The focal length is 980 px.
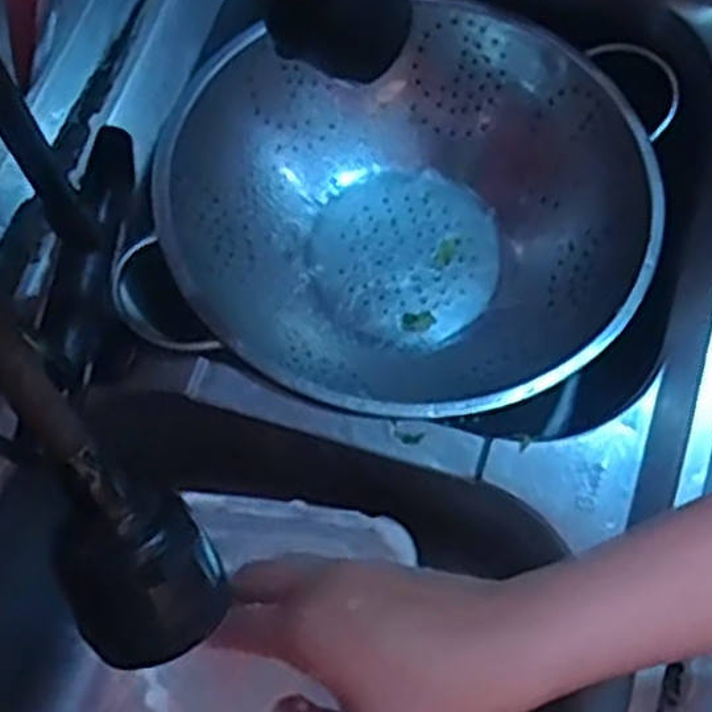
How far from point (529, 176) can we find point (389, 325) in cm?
16.1

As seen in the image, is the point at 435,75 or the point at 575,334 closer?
the point at 575,334

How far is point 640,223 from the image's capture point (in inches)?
26.50

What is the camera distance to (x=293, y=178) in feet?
2.466

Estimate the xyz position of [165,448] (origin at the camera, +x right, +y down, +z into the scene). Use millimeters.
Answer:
(-119, 59, 621)

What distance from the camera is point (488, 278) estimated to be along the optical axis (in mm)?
739

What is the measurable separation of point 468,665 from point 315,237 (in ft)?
1.523

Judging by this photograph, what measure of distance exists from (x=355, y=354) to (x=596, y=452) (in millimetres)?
202

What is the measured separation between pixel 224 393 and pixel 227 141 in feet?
0.698

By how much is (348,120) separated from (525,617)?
20.07 inches

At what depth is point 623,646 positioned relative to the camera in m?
0.326

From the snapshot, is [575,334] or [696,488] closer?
[696,488]

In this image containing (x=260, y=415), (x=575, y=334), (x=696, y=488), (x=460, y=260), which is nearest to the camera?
(x=696, y=488)

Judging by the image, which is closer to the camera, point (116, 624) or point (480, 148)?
point (116, 624)

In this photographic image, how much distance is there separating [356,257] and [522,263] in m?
0.125

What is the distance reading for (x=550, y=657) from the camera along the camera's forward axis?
33.0 cm

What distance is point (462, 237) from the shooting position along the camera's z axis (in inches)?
29.56

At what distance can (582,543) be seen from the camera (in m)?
0.539

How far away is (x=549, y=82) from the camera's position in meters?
0.724

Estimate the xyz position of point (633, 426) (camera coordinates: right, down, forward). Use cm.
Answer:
(16.2, 4.1, 56.2)

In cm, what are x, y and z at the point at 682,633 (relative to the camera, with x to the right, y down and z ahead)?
(11.1, 9.4, 32.5)

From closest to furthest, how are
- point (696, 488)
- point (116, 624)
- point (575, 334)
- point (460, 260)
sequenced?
point (116, 624) < point (696, 488) < point (575, 334) < point (460, 260)

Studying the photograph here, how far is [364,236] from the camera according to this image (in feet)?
2.467
